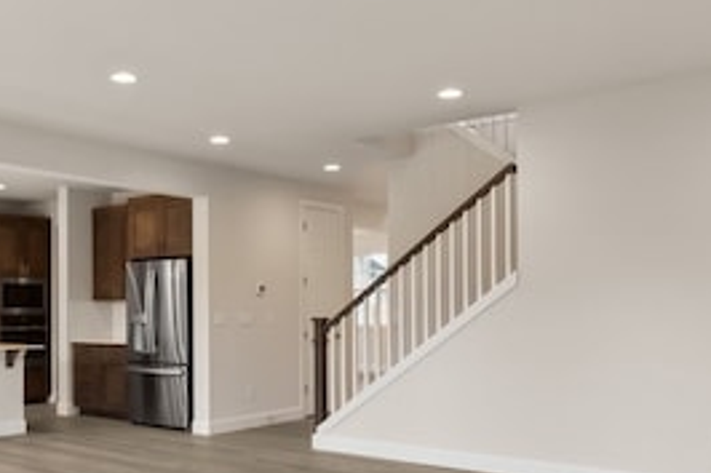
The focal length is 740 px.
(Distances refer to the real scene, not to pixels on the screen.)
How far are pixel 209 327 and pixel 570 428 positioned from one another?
143 inches

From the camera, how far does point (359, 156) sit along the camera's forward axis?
754cm

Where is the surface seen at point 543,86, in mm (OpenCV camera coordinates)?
(1209, -976, 5435)

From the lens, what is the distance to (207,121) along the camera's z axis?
5.93m

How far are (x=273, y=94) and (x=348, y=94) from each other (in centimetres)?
53

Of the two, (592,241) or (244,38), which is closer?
(244,38)

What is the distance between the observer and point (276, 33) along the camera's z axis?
163 inches

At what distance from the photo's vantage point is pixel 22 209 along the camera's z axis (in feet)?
32.7

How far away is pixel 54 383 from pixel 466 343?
594 centimetres

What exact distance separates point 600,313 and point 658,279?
427 mm

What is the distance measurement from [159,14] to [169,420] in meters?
4.94

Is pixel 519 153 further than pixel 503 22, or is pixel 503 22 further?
pixel 519 153

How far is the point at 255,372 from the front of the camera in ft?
26.4

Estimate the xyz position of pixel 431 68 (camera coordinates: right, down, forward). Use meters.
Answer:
(0.42, -1.02, 4.90)

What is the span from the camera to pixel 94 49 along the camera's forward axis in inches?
165

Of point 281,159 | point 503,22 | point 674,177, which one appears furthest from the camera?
point 281,159

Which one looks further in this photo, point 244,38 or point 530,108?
point 530,108

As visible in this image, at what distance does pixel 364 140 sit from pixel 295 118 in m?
0.97

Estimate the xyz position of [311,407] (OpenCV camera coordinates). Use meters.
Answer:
(-0.58, 2.09, 8.87)

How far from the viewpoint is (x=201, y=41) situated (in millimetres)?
4185

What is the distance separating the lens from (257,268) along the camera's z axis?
816 centimetres

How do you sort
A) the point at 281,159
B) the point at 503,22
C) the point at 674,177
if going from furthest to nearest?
the point at 281,159 → the point at 674,177 → the point at 503,22

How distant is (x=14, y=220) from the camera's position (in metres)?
9.37
